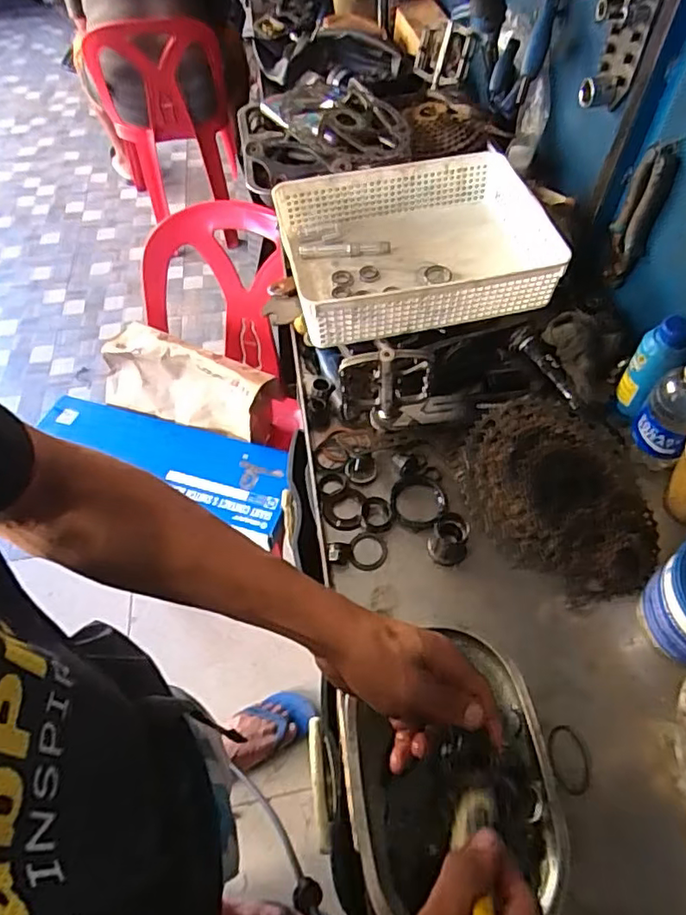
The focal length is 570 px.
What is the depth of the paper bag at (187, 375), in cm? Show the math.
Endpoints: (101, 348), (264, 395)
Real size ≈ 31.9 cm
Size in pixels = sqrt((264 - 101)^2 + (395 - 348)^2) = 170 px
Depth = focal length * real size / size in pixels = 570 * 31.9 / 170 = 107.0 cm
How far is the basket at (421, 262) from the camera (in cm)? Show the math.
Endpoints: (291, 275), (555, 226)
Real size ≈ 35.3 cm
Size in pixels = sqrt((555 - 291)^2 + (275 - 226)^2) = 269 px
Depth = focal length * real size / size in pixels = 570 * 35.3 / 269 = 74.8 cm
